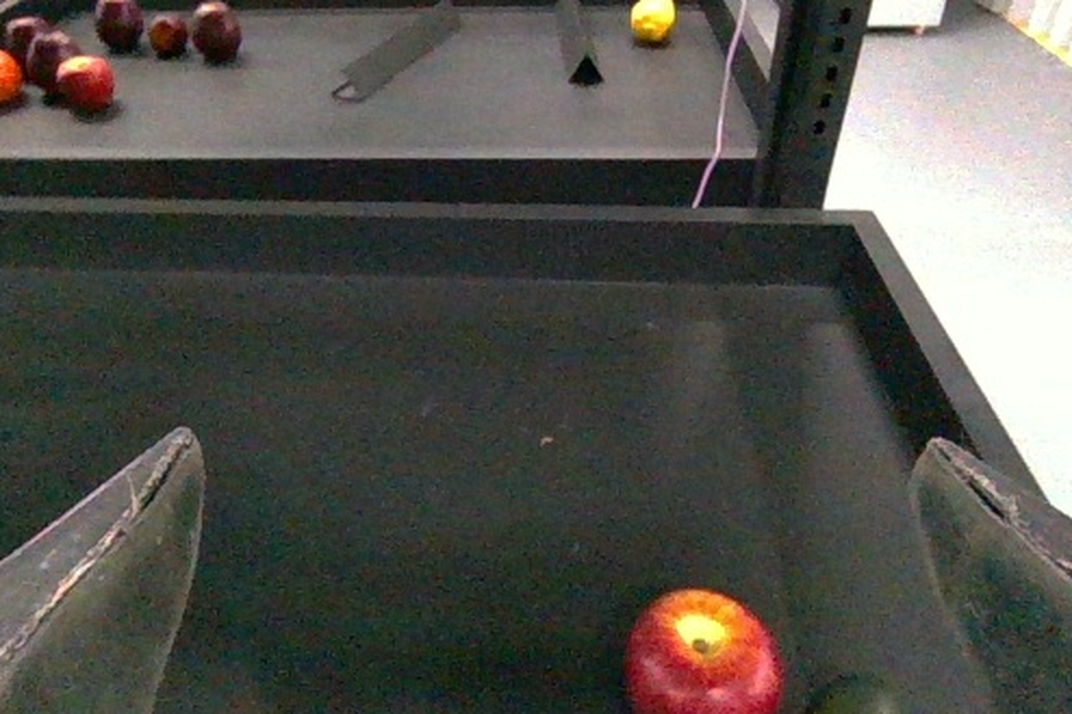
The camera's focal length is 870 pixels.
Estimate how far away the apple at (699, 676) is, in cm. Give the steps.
Real size ≈ 7.9 cm
Opposite edges: (626, 676), (782, 676)
Size in pixels = 782 − 626 = 156 px
Depth = focal length × real size / size in pixels = 870 × 7.9 / 156 = 44.1 cm
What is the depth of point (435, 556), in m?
0.571
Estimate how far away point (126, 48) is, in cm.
141.4
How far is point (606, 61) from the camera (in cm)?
128.8
